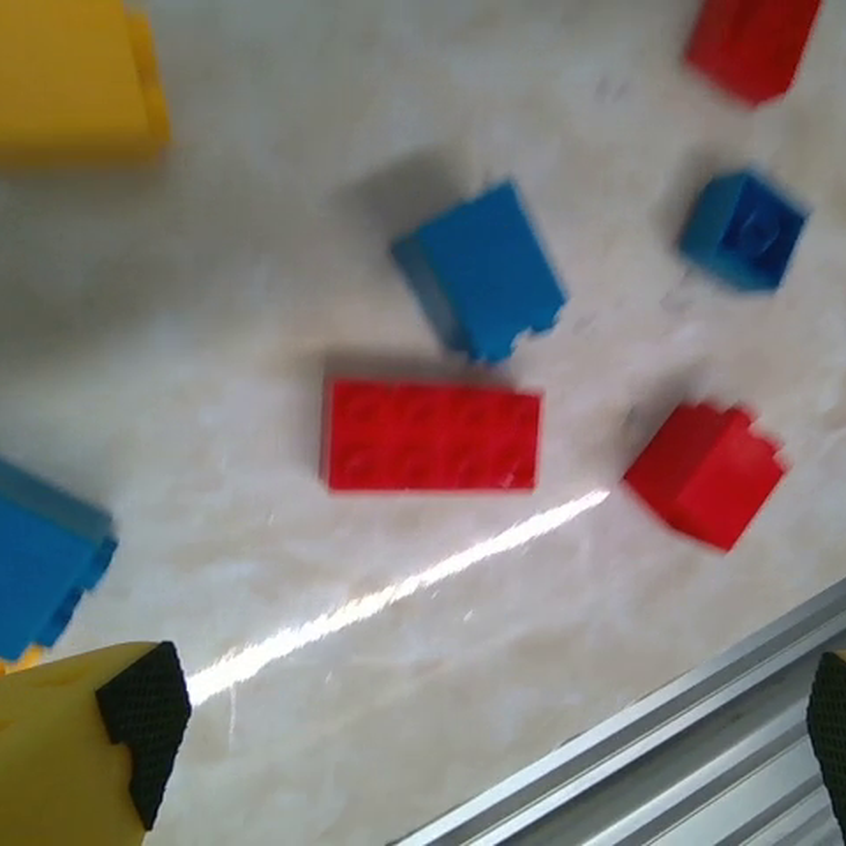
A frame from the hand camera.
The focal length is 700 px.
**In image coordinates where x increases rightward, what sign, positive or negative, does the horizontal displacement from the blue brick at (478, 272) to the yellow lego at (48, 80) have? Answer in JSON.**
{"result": "negative"}

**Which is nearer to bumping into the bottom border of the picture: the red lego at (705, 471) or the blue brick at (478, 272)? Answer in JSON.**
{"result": "the red lego"}

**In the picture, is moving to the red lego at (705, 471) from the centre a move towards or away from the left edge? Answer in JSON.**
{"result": "away from"}

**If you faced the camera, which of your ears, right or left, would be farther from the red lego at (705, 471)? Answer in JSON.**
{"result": "right"}

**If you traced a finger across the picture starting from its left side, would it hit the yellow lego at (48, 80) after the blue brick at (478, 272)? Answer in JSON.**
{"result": "no"}

